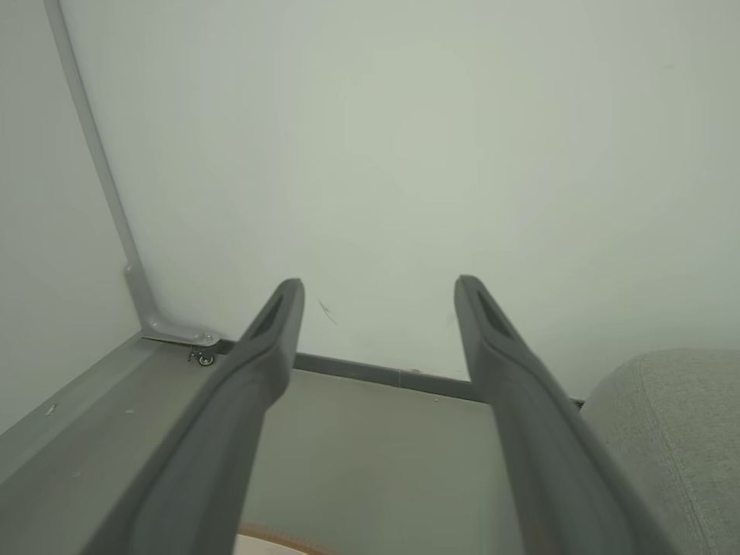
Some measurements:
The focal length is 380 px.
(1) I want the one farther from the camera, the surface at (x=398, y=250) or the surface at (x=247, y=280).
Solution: surface at (x=247, y=280)
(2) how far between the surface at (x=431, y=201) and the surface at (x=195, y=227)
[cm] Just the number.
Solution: 50.9
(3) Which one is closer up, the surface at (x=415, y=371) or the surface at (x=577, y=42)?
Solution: surface at (x=577, y=42)
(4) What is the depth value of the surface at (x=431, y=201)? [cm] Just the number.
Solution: 63.5
